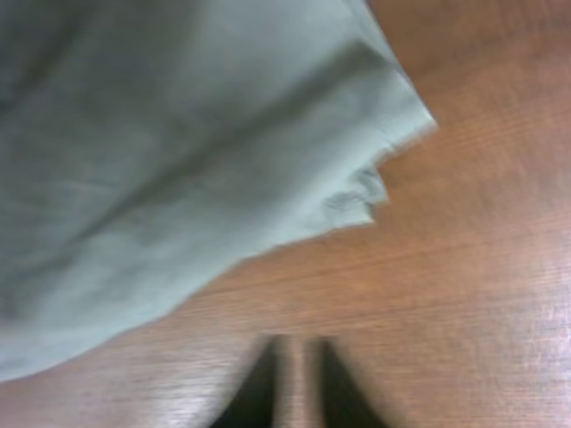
Question: what is distance between point (x=312, y=272) and point (x=263, y=102)
In inches, please. Reply in plain English.
Answer: ~3.7 in

Question: Check whether the distance from the camera to point (x=263, y=102) is below 5 in. (Y/N)
Answer: N

Question: Please report the distance between the lens and point (x=301, y=194). In inches, please. Reply in plain English.
Answer: It's 7.7 in away.

Question: At what distance from the camera does point (x=224, y=119) appear? In inches, please. Reply in plain English.
Answer: I'd estimate 8.1 in.

